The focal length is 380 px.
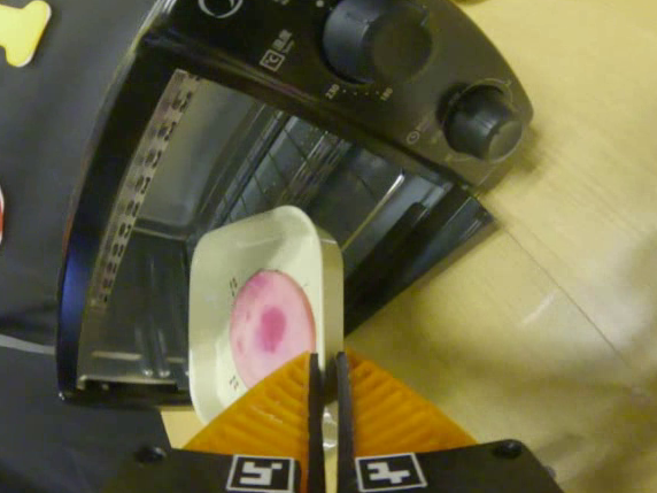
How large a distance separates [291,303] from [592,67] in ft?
0.773

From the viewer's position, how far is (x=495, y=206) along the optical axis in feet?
0.683

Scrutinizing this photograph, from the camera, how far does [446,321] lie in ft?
0.729

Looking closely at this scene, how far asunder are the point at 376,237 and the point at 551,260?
10.4cm

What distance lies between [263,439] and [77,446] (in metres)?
1.028

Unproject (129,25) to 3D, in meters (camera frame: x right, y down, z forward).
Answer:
(-0.269, -0.326, 0.354)

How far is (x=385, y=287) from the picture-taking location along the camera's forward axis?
22.7cm

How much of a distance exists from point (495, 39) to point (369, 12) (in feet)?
0.634

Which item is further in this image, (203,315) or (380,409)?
(203,315)

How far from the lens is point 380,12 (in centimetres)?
8.4

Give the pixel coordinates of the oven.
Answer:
[273, 145]

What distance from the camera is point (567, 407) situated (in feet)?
0.498

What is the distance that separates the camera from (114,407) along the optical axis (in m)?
0.223

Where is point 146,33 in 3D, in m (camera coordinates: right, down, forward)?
(-0.054, -0.069, 0.081)

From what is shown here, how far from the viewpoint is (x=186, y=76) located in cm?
10.2

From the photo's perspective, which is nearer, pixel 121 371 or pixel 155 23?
pixel 155 23

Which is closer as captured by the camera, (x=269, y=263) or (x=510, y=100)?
(x=510, y=100)

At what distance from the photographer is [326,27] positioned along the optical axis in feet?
0.304

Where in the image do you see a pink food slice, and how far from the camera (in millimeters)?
(269, 326), 181 millimeters
